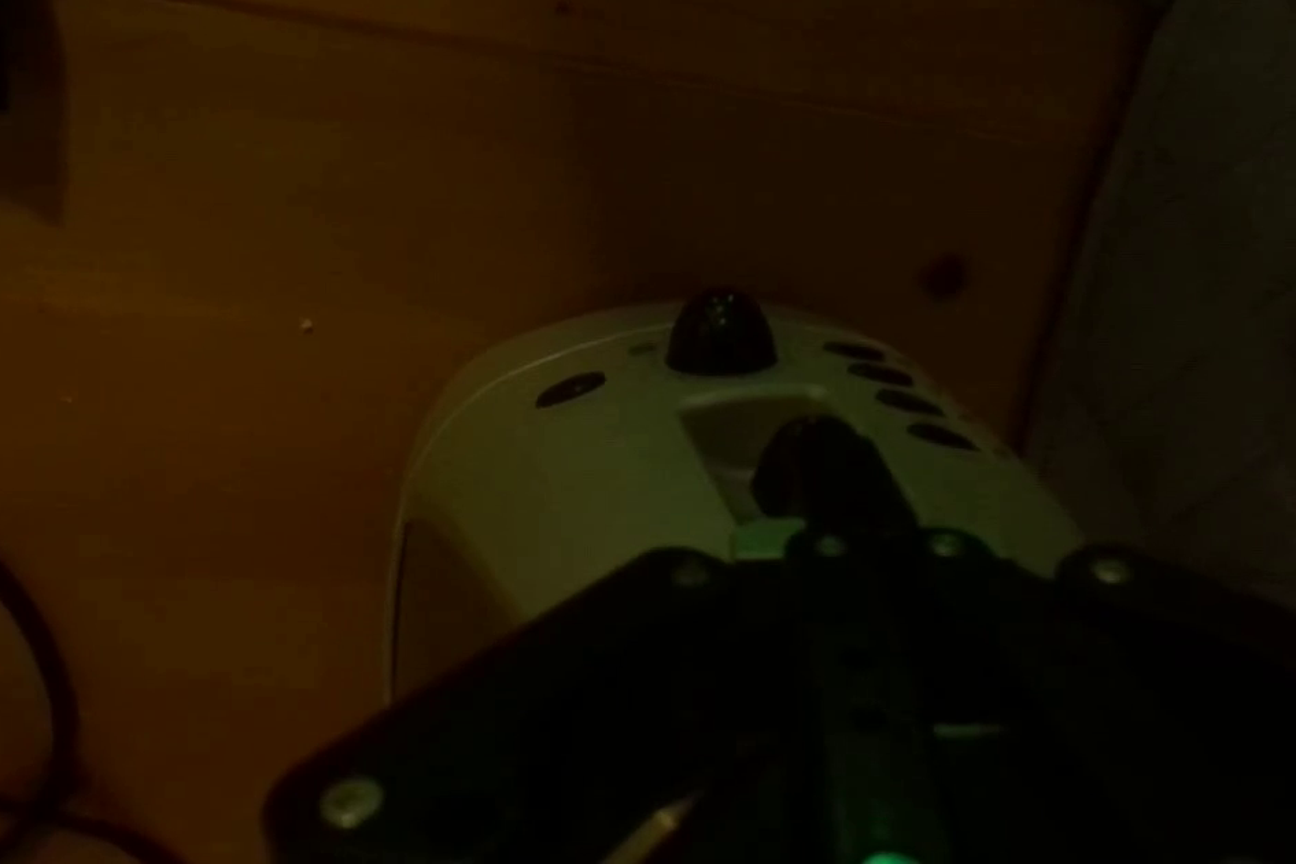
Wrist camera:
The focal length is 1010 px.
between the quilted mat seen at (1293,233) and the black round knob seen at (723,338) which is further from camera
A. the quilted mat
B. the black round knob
A
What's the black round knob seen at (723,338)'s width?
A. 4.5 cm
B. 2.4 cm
B
